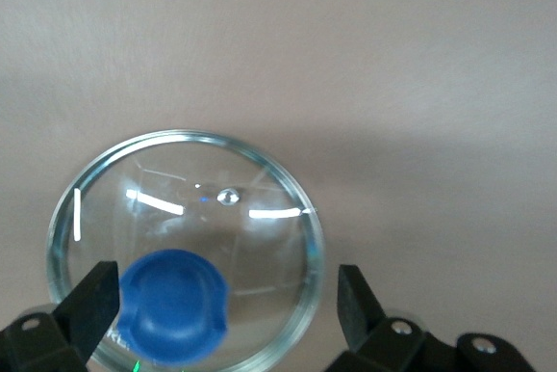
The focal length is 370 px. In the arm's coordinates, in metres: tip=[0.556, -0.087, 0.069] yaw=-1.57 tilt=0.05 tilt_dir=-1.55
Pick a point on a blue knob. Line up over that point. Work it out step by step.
Blue knob: at (174, 305)
Going straight down, the gripper lands at: (230, 231)
Error right in the image ≈ -0.028 m
Error up in the image ≈ -0.021 m
Image right, in the arm's axes = (cos(yaw), sin(yaw)) = (cos(-1.57), sin(-1.57)) = (0.001, -1.000)
Image up, in the arm's axes = (-sin(yaw), cos(yaw)) = (1.000, 0.001)
Move = error right × image right + error up × image up = -0.028 × (0.001, -1.000) + (-0.021) × (1.000, 0.001) = (-0.021, 0.028) m
Goal = tip + move = (0.556, -0.087) + (-0.021, 0.028) = (0.535, -0.059) m
Length of the move = √((-0.021)² + 0.028²) = 0.035 m
Lined up before moving (within 0.02 m)? 0.035 ≥ 0.02, so no
